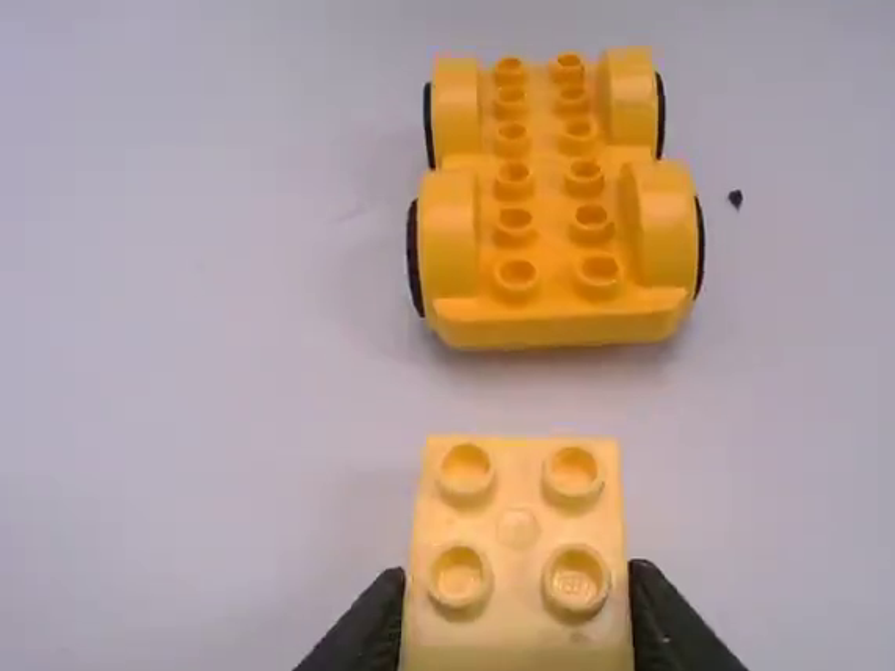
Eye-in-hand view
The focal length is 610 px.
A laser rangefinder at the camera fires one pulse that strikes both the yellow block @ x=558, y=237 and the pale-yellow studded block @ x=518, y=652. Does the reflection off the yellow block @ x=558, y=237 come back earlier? no
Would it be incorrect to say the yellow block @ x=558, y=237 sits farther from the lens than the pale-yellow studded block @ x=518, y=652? no
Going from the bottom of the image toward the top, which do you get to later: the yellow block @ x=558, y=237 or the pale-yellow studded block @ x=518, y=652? the yellow block
